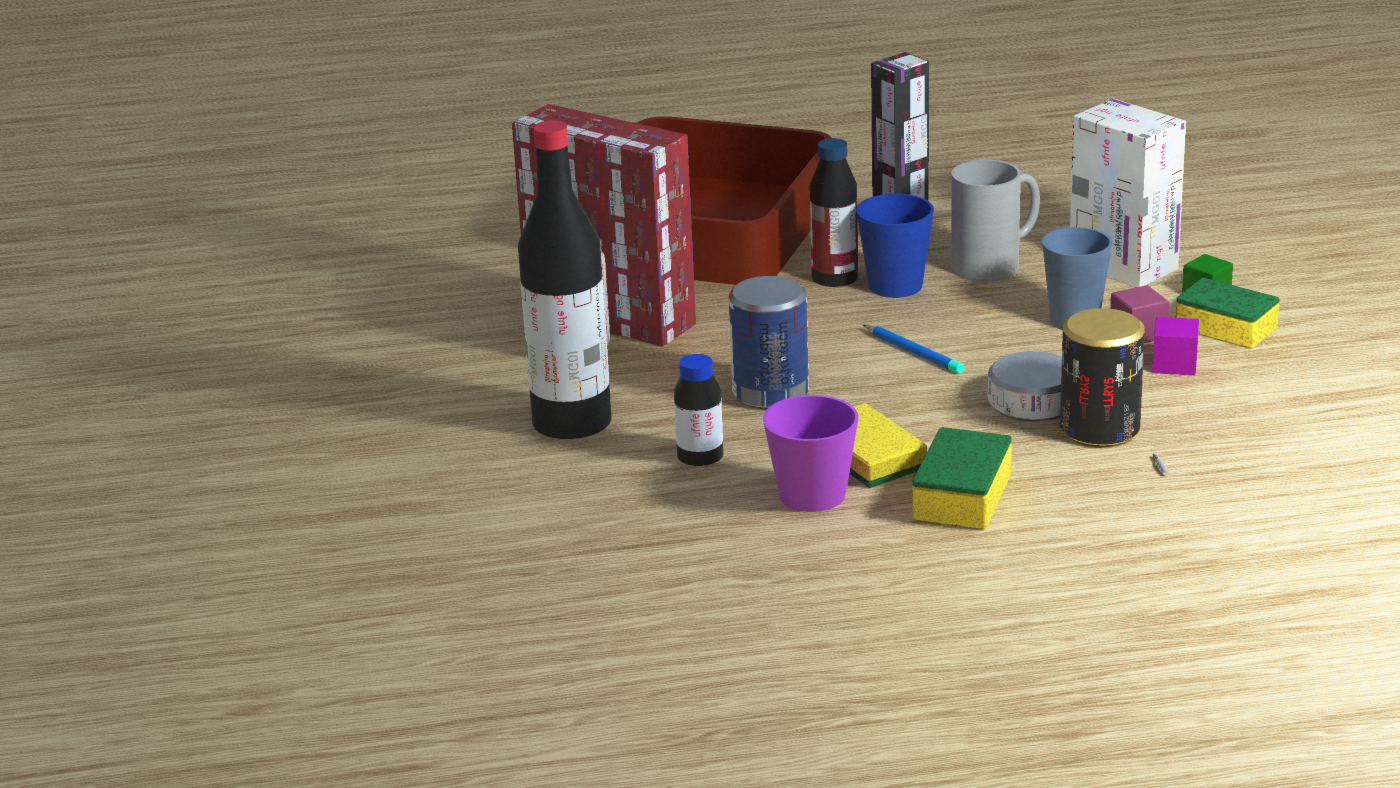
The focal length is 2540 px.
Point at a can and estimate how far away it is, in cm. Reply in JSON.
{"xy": [1101, 377], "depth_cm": 230.2}
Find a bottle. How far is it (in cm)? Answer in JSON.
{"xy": [563, 300], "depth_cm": 232.8}
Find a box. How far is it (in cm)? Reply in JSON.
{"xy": [626, 214], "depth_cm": 251.0}
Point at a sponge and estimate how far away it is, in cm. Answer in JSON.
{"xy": [883, 449], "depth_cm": 230.1}
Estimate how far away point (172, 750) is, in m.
1.978
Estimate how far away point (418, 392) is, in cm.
249.2
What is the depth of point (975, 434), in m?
2.287
